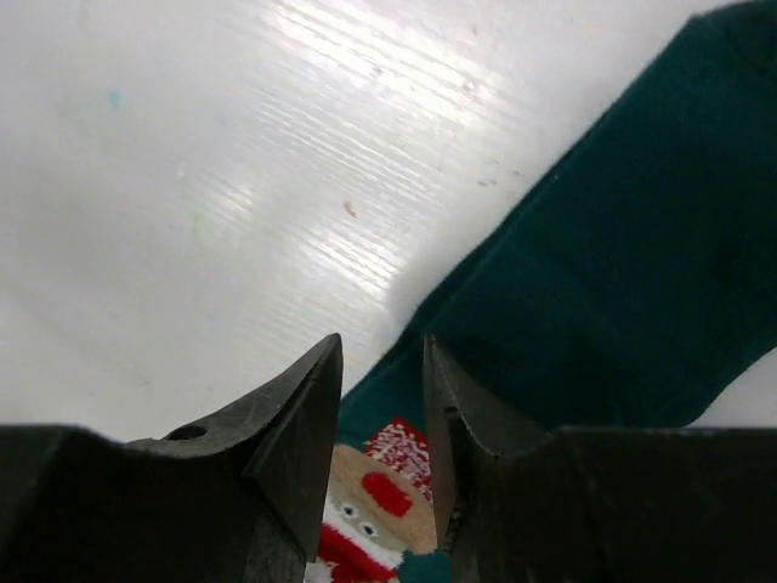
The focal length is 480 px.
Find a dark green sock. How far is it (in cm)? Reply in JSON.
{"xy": [619, 298], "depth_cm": 14.9}
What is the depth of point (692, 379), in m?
0.15
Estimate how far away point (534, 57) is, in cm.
14.1
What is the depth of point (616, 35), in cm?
13.4
